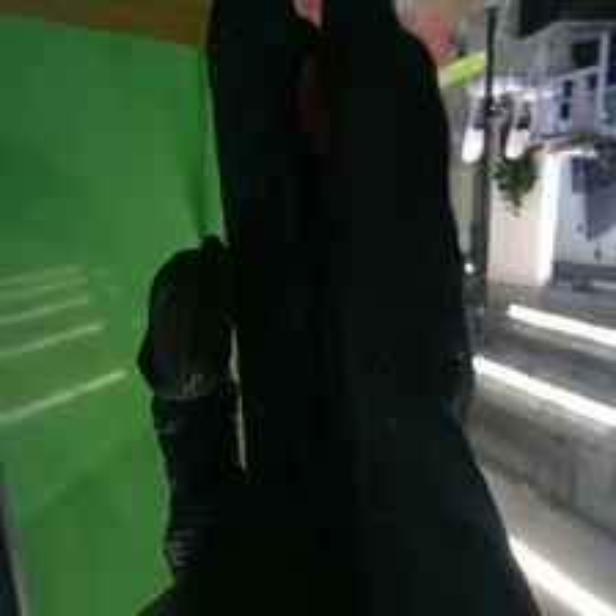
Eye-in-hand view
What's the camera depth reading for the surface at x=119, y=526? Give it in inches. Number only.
43.0

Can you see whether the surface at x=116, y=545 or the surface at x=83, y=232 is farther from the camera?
surface at x=116, y=545

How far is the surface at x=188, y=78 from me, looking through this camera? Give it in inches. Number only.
44.7

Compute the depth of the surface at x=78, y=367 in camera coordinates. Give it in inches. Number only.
38.2

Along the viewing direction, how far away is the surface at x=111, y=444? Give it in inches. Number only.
41.4

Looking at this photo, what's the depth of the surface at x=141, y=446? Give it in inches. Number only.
43.7

